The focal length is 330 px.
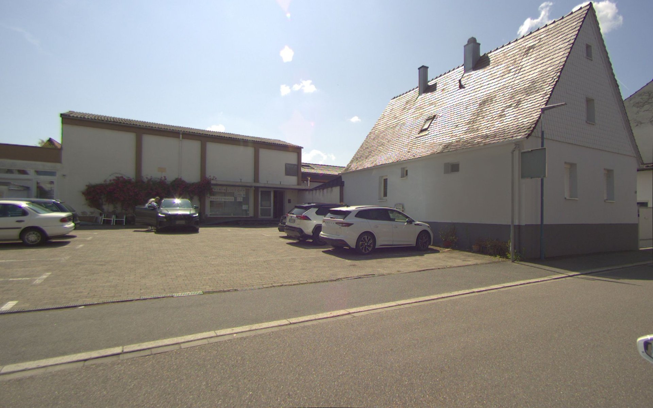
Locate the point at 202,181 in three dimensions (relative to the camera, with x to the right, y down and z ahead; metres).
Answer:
(-8.54, -1.63, 22.71)

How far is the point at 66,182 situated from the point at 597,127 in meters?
26.9

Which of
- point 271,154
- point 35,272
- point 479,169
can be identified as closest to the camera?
point 35,272

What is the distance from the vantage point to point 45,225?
11077mm

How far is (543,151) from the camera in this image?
460 inches

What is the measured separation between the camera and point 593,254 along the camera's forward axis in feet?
39.1

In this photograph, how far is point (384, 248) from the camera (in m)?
12.2

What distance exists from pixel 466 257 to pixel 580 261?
133 inches

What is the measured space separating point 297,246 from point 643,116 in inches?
983

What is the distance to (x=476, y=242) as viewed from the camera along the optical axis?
1231cm

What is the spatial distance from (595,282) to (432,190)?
24.8 feet

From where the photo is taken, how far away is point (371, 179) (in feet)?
61.7

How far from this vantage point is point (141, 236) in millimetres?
13486

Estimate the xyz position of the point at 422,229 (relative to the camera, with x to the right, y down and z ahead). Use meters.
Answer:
(3.61, 0.84, 12.91)

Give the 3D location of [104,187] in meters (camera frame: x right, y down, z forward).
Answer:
(-13.30, -1.11, 19.85)

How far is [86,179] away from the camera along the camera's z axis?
20.0 metres

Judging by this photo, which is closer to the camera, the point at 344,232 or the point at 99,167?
the point at 344,232

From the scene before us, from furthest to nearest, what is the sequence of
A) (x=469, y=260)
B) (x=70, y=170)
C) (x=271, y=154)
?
(x=271, y=154), (x=70, y=170), (x=469, y=260)

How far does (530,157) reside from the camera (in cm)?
995

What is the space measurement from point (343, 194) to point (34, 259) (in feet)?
51.6

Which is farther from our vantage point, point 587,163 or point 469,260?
point 587,163

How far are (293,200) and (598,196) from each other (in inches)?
782

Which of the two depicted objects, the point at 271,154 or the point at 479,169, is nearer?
the point at 479,169
